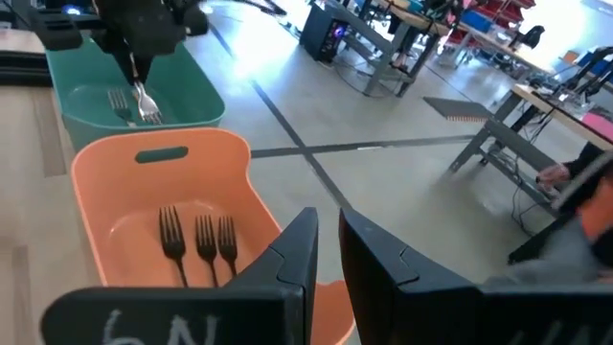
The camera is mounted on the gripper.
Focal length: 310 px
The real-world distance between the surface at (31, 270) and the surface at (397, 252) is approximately 382 mm.
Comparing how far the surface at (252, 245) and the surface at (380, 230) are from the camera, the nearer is the surface at (380, 230).
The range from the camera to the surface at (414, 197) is 2204 mm.
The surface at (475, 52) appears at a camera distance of 5802 mm.
